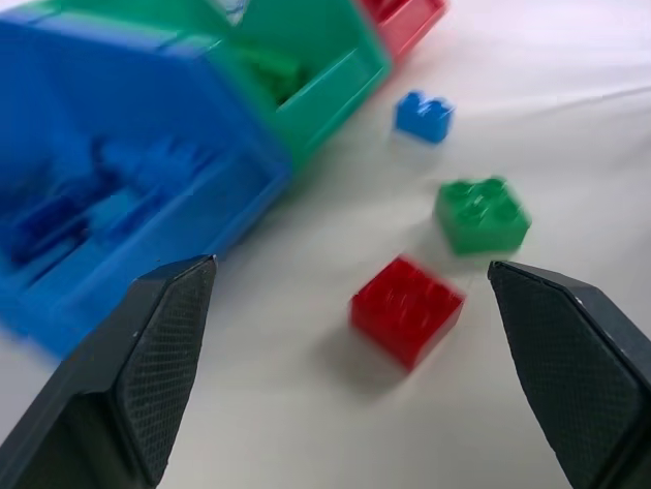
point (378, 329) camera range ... 157 millimeters
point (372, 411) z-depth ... 152 millimeters
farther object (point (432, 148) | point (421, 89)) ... point (421, 89)
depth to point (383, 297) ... 159 millimeters
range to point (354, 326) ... 173 millimeters
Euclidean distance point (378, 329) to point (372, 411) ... 31 millimeters
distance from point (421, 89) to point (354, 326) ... 214 millimeters
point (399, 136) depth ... 272 millimeters
